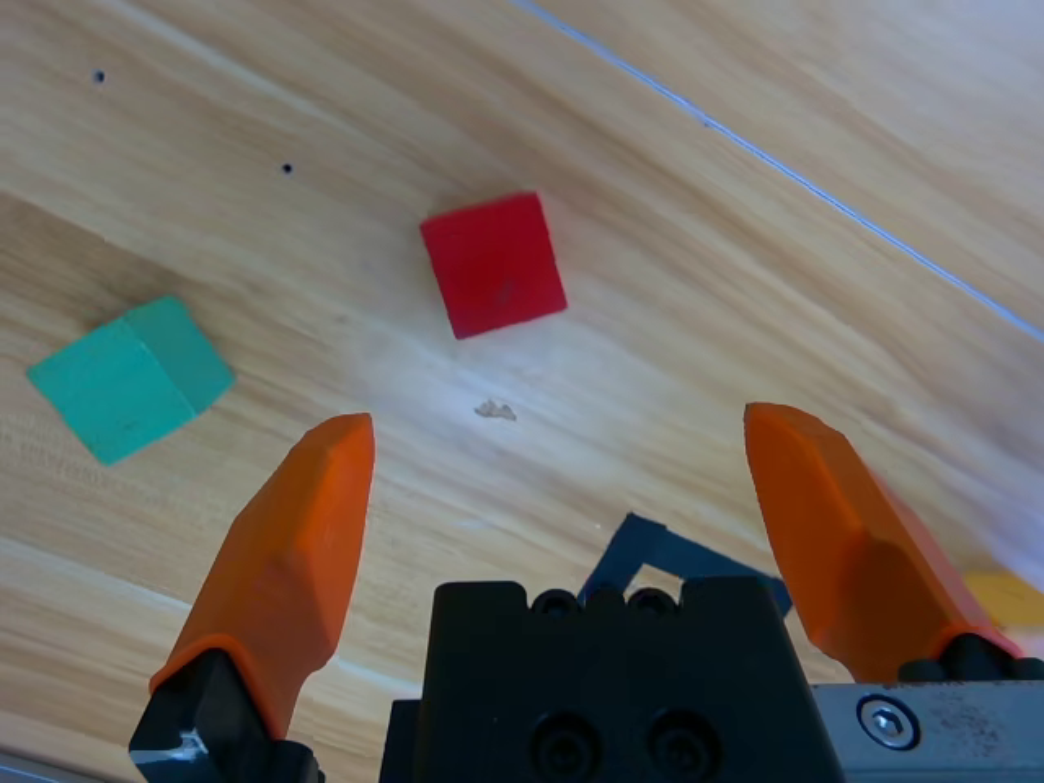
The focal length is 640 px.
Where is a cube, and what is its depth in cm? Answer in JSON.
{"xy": [136, 379], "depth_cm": 21.1}
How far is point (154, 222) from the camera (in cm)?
23.5
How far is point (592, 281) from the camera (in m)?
0.26
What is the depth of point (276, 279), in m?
0.24
